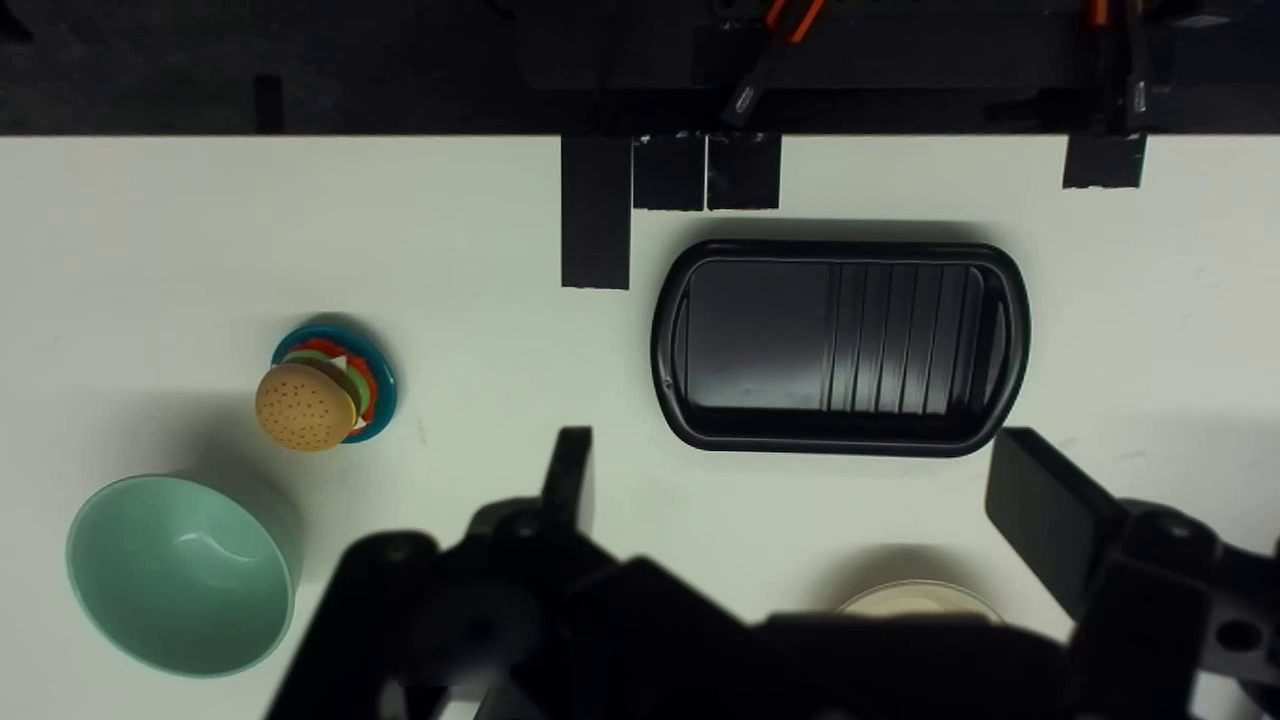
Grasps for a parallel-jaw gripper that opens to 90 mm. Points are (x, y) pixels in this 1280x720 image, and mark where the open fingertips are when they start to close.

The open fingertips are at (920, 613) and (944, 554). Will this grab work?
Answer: Yes

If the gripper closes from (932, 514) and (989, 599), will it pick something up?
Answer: No

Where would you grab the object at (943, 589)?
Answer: [[903, 612], [912, 549]]

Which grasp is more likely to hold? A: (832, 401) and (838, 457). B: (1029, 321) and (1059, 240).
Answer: A

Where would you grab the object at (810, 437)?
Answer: [[823, 458], [828, 401]]

